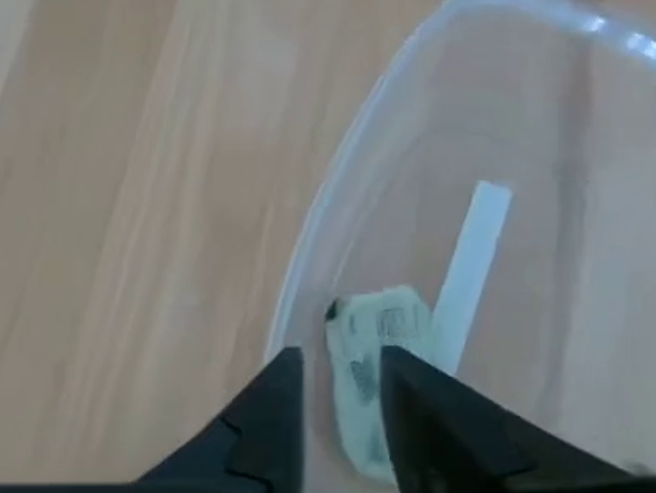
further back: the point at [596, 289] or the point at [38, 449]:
the point at [596, 289]
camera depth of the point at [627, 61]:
21 centimetres
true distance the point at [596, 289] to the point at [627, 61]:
9 centimetres
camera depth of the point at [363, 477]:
15 centimetres
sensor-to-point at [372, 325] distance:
16 centimetres
